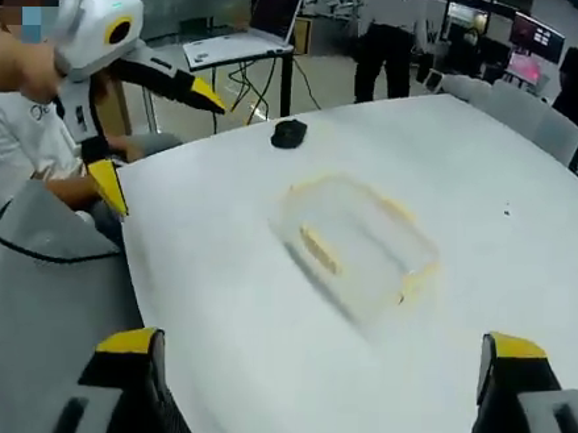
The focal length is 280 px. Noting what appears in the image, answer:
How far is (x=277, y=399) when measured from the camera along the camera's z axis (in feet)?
0.718

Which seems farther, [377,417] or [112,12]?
[377,417]

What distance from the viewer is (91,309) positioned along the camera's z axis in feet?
0.751

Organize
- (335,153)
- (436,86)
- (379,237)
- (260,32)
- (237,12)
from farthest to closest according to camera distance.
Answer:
(237,12)
(436,86)
(260,32)
(335,153)
(379,237)

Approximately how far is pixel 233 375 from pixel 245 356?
0.025 metres

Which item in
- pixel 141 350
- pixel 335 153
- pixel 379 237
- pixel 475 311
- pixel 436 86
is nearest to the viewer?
pixel 141 350

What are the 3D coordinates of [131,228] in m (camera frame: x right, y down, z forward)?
(-0.233, 0.021, 0.361)

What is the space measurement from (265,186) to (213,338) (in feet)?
0.830

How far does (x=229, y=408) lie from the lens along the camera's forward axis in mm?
209

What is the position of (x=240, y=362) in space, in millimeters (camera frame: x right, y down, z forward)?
(-51, 144, 244)

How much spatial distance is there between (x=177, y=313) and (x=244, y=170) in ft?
0.891

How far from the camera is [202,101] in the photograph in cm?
27.1

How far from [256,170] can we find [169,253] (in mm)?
210

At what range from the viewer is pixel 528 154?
60.9 cm

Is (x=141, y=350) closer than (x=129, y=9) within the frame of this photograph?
Yes

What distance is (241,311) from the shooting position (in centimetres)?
28.6

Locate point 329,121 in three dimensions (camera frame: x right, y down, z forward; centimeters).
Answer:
(9.4, -22.3, 62.2)

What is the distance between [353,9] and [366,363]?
5.401 m

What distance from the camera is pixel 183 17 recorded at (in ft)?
12.980

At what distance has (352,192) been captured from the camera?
0.436m

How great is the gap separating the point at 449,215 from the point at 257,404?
392mm

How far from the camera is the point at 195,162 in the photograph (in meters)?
0.485
